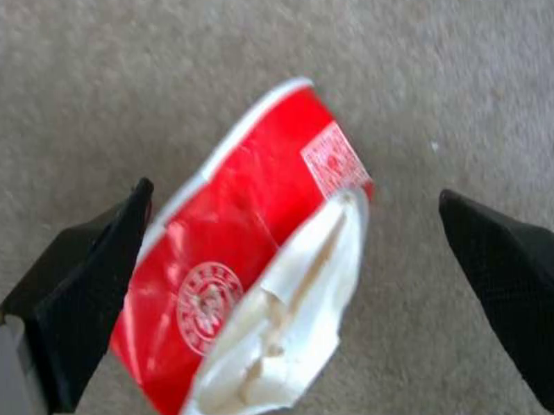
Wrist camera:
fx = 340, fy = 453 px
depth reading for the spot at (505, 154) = 20 cm.
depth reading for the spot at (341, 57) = 19 cm.
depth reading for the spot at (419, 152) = 19 cm.
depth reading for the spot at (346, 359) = 18 cm.
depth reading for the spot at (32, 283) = 7 cm.
